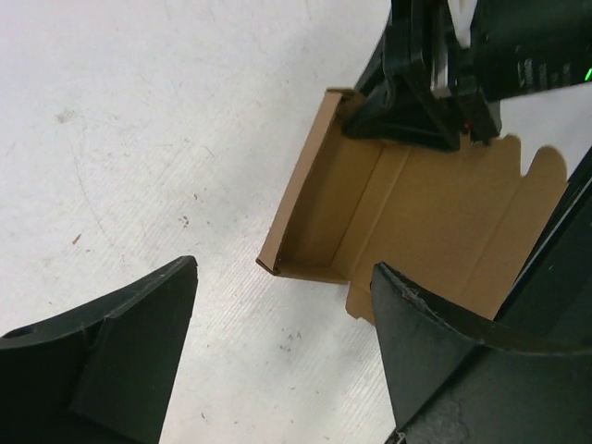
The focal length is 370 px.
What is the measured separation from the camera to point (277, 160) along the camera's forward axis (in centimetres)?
35.0

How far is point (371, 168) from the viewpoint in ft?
0.97

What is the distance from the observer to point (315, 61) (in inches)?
14.10

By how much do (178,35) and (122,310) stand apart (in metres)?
0.36

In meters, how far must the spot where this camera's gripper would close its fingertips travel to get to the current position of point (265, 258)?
0.11

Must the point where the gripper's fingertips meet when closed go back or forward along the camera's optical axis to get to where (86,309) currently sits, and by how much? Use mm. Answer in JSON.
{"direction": "back", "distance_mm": 58}

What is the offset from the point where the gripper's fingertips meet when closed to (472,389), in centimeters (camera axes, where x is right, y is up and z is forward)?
(3.6, -1.1, -8.7)

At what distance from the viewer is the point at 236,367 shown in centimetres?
33.1

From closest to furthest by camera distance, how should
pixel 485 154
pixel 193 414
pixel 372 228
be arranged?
1. pixel 485 154
2. pixel 372 228
3. pixel 193 414

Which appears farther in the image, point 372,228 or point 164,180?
point 164,180

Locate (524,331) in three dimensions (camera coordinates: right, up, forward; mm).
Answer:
(201, -92, 314)

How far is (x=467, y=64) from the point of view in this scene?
0.15 metres

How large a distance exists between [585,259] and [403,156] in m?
0.20

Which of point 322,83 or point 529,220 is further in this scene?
point 322,83

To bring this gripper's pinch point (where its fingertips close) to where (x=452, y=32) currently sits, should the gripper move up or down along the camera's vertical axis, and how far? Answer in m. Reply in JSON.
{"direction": "up", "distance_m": 0.096}

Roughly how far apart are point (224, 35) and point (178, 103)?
0.08 m

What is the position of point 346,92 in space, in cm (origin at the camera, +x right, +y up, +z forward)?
(3.4, 8.6, 23.4)

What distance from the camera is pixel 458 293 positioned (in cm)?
23.7

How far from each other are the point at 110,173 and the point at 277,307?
213 mm

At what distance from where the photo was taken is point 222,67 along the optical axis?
1.198ft

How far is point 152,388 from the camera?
10.5cm

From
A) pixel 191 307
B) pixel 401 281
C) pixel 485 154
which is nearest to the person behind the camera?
pixel 401 281

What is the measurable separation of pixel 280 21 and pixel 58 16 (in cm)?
24.1

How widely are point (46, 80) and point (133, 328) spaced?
1.323 ft

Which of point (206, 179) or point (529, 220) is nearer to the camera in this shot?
point (529, 220)

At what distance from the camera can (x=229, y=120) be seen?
35.8cm

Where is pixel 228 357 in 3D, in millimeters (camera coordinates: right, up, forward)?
(-60, -121, 333)
